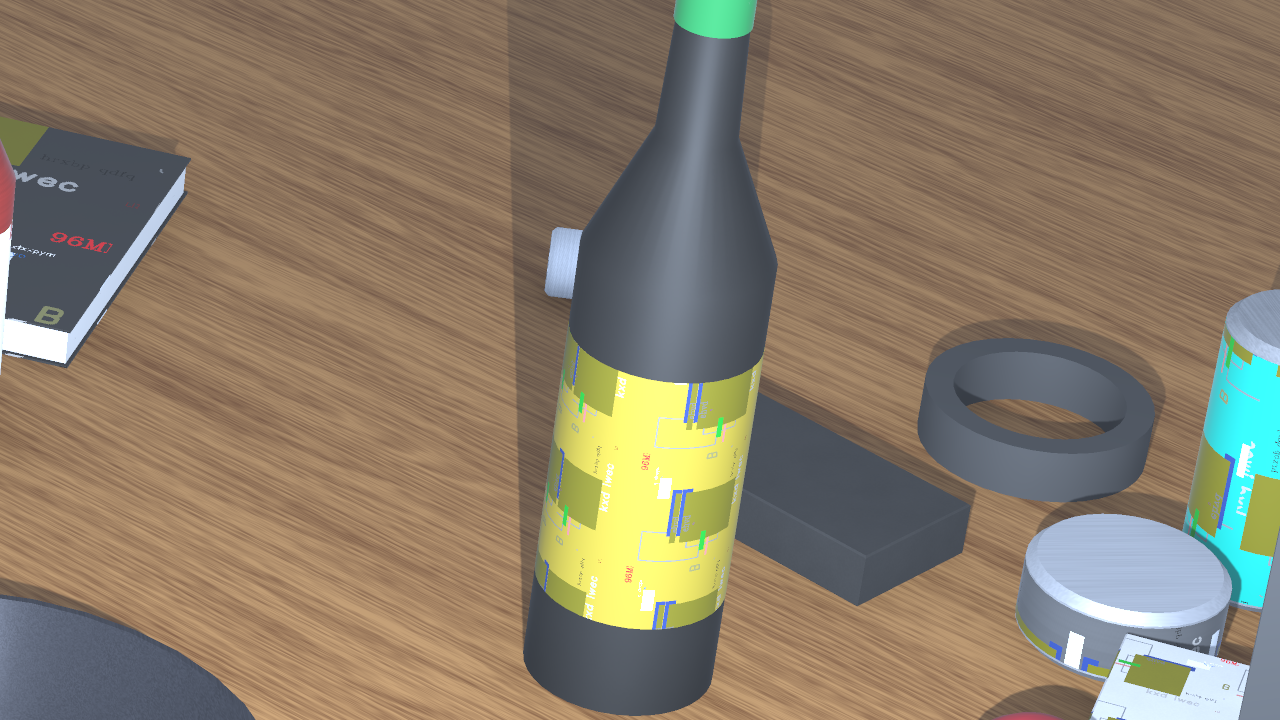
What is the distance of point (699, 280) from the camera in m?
2.033

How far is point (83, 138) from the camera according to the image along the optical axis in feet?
8.055

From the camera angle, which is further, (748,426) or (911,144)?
(911,144)

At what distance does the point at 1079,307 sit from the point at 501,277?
0.267m

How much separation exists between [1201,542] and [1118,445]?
0.080 metres

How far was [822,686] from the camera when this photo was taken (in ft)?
7.086

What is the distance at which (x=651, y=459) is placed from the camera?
2066 mm

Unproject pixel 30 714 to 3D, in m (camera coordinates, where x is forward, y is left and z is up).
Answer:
(2.051, 0.231, -0.134)

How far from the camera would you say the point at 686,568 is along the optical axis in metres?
2.095

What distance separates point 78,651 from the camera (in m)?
2.050

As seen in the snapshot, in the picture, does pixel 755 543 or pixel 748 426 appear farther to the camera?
pixel 755 543

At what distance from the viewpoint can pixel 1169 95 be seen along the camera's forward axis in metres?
2.686

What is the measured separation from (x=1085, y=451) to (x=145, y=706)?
471 mm

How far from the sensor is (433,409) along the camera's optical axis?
231.5 cm

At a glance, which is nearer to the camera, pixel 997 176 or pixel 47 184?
pixel 47 184

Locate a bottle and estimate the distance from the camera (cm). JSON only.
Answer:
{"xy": [657, 397], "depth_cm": 205.4}

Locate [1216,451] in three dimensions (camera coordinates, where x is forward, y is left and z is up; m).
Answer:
(2.233, -0.237, -0.038)

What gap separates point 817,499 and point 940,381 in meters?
0.128
